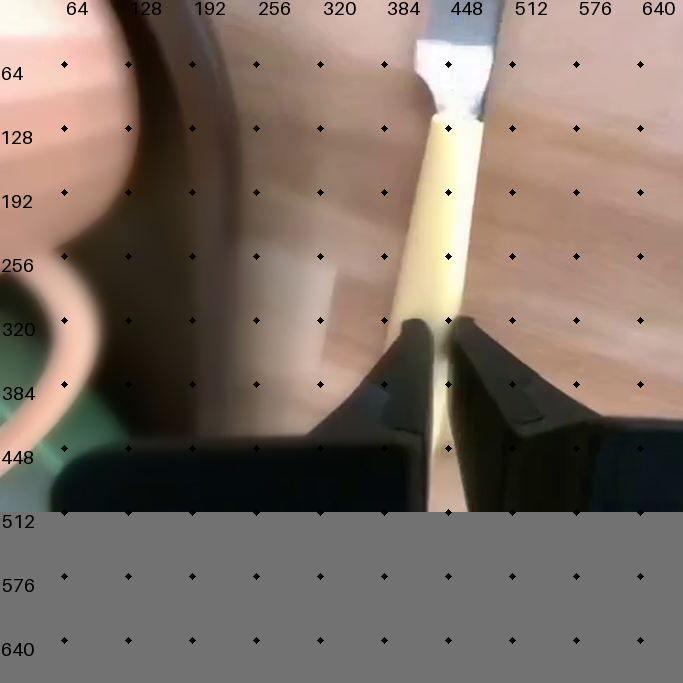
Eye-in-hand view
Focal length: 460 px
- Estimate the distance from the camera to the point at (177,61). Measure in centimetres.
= 10.3
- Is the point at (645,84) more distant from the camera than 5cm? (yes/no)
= Yes.
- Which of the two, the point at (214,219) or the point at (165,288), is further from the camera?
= point at (165,288)
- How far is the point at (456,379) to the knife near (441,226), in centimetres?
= 3.3
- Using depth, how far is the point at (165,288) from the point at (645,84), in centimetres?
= 12.3
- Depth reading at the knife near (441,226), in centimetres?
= 9.9
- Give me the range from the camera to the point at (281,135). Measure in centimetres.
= 10.6
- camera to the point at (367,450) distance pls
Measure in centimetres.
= 3.4
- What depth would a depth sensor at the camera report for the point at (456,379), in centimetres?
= 8.3
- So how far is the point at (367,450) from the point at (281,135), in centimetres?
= 8.4
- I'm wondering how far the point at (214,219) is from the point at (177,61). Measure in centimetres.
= 3.5
